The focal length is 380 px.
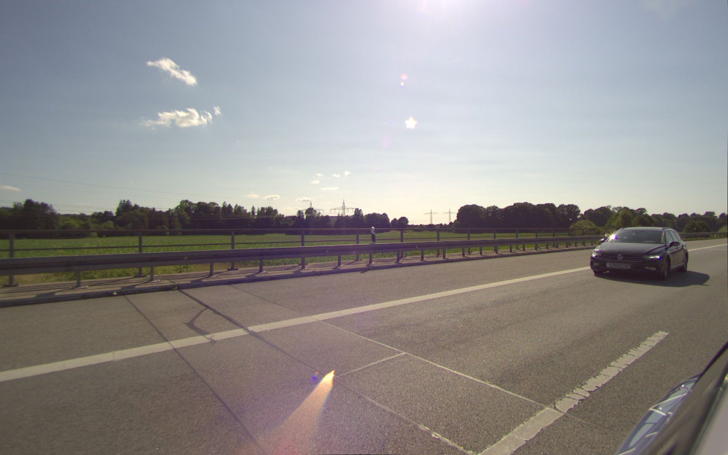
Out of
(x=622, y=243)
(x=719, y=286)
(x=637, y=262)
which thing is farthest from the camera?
(x=622, y=243)

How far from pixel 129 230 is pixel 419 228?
1046cm

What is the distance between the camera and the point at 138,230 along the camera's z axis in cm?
917

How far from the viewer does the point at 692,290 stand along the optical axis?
8.62 metres

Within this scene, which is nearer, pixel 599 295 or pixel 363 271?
pixel 599 295

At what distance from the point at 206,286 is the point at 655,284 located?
10782 mm

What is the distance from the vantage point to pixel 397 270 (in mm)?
11325

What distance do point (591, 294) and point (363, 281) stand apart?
4.94 m

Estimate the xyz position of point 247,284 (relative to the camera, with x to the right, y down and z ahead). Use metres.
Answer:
(-2.54, 1.36, 8.57)

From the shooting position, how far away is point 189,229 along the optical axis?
32.6ft

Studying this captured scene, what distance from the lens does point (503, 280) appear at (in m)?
9.68

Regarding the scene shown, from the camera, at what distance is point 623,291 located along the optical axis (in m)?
8.25

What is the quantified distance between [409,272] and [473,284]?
7.59 ft

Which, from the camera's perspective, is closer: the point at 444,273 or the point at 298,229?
the point at 444,273

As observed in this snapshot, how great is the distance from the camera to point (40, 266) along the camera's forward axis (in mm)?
7046

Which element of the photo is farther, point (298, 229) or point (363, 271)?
point (298, 229)

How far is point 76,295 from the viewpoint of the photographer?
7.00 m

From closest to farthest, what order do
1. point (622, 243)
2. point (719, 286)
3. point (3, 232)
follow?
point (3, 232) → point (719, 286) → point (622, 243)

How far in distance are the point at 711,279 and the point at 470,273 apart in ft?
21.4

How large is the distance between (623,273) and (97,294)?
1370 centimetres

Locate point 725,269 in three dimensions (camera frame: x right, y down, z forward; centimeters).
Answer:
(1250, 151, 1284)

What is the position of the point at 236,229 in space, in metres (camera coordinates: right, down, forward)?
(-3.50, 0.18, 10.75)

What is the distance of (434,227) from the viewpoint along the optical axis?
16.3 meters
